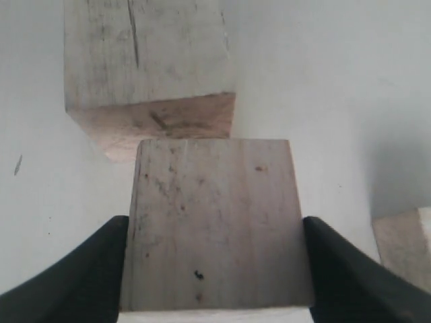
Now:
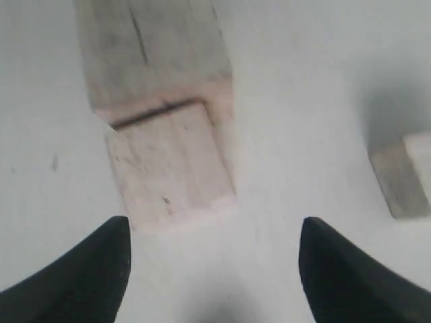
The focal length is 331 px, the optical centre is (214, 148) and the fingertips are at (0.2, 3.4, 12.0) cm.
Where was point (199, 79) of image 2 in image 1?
[197, 94]
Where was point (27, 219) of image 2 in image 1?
out of view
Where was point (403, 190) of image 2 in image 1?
[409, 271]
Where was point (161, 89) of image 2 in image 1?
[152, 100]
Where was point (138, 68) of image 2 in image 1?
[127, 70]
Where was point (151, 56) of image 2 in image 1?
[144, 58]
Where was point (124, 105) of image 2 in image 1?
[105, 111]
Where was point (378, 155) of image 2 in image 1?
[383, 223]
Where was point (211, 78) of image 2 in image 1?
[212, 97]
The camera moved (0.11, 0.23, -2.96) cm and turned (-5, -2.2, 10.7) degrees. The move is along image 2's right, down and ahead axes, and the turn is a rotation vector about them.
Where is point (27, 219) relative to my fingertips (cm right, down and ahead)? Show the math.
Match in image 1: out of view, so can't triangulate
Depth by eye ~ 23.9 cm
Right of the camera ~ -13.3 cm
Down from the camera ~ 5.0 cm
Offset = (right, down, depth) - fingertips = (-13.3, 5.0, 23.9) - (0.2, 3.4, 12.0) = (-13.5, 1.6, 11.9) cm
Is that point where the fingertips would close? no
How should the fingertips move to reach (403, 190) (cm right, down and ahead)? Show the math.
Match in image 1: (409, 271)
Lens distortion: small
Corrected for the turn = (409, 271) rotated by (5, 2.2, -10.7) degrees = (439, 203)
Disparity in x = 439 - 403 = 36 px
Pixels from centre = 439 - 214 = 225 px
Depth = (focal length * move right - pixels from centre * move ahead) / disparity = (331 * 0.11 - 225 * (-2.96)) / 36 = (36.41 - (-666)) / 36 = 702.41 / 36 = 19.5 cm
Right of the camera = (x - centre x) * depth / focal length = (403 - 214) * 19.5 / 331 = 11.1 cm
Down from the camera = (y - centre y) * depth / focal length = (190 - 148) * 19.5 / 331 = 2.5 cm
Offset = (right, down, depth) - fingertips = (11.1, 2.5, 19.5) - (0.2, 3.4, 12.0) = (10.9, -0.9, 7.5) cm
Is that point where the fingertips would close? no
